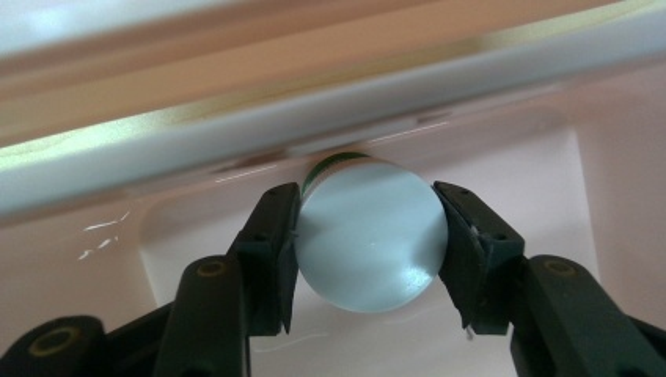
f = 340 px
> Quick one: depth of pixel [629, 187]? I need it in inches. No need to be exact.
6 in from the camera.
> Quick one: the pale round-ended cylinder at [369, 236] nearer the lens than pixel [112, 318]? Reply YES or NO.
YES
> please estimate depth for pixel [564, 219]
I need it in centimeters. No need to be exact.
About 16 cm from the camera.
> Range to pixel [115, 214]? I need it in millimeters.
It's about 145 mm away.
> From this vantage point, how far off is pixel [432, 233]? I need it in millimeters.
About 89 mm from the camera.
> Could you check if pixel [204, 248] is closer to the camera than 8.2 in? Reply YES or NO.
YES
